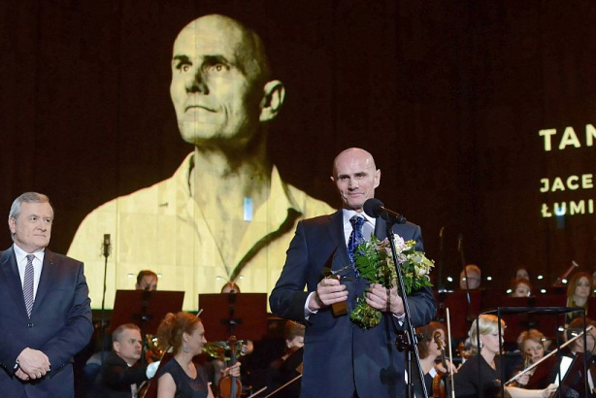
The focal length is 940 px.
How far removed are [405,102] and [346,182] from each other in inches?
406

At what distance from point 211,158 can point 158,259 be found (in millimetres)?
1404

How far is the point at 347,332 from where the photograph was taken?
3043mm

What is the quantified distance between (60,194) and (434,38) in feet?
20.5

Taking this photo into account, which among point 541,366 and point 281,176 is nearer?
point 541,366

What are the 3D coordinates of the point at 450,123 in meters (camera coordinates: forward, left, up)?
(13.73, -2.24, 1.10)

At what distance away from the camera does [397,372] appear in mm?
3031

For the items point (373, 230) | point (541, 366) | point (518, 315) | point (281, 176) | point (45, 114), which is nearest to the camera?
point (373, 230)

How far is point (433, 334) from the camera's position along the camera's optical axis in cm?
603

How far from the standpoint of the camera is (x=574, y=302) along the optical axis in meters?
8.99

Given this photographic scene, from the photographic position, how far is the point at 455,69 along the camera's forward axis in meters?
13.9

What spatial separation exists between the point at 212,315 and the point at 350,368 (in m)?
4.86

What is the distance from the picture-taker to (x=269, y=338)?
28.5ft

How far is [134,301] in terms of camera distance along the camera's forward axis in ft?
25.7

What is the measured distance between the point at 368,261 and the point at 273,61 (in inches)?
362

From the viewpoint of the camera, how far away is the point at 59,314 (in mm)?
3797

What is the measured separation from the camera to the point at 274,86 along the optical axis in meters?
12.0

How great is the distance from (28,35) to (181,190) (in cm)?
245

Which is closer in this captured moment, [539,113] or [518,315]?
[518,315]

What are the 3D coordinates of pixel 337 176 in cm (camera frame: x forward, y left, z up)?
(318, -13, 8)

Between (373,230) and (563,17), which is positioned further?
(563,17)

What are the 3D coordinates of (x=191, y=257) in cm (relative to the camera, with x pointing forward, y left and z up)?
(1111, 125, -69)

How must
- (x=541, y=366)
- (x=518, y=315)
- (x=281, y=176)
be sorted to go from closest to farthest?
(x=541, y=366)
(x=518, y=315)
(x=281, y=176)
